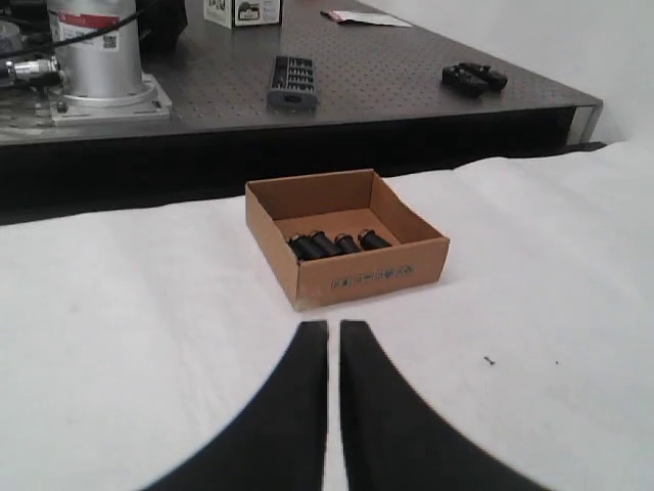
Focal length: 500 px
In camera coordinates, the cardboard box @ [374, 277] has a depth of 17.6 inches.
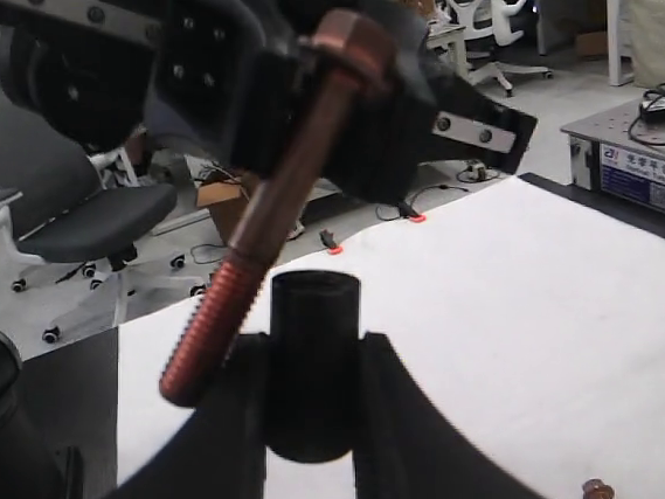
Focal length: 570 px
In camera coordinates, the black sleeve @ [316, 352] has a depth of 4.3 inches.
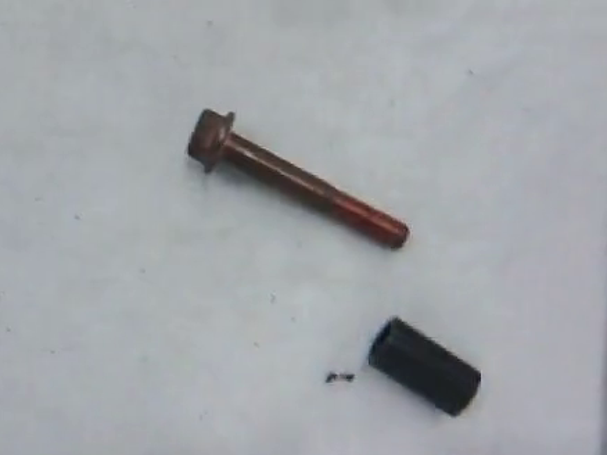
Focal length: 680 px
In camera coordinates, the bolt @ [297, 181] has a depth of 8.4 inches.
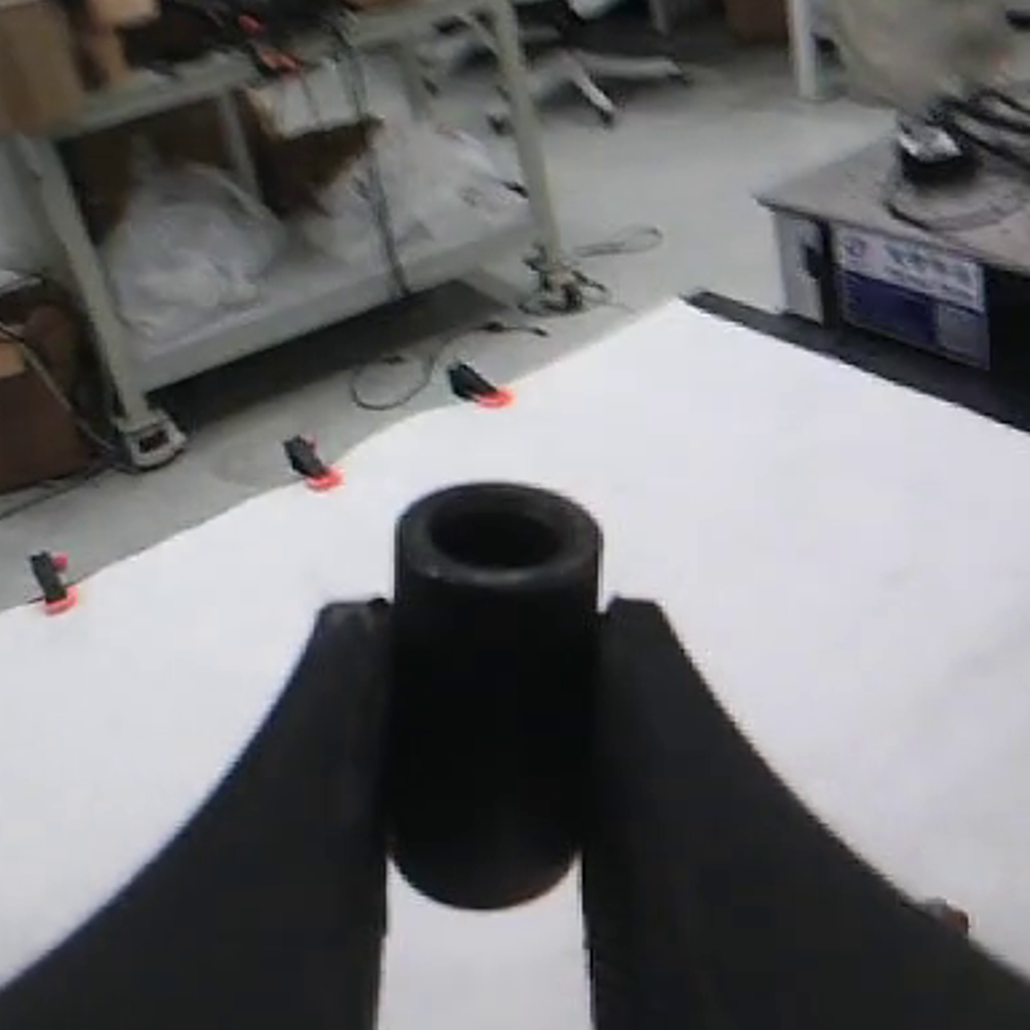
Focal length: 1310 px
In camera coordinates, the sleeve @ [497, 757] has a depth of 4.3 inches.
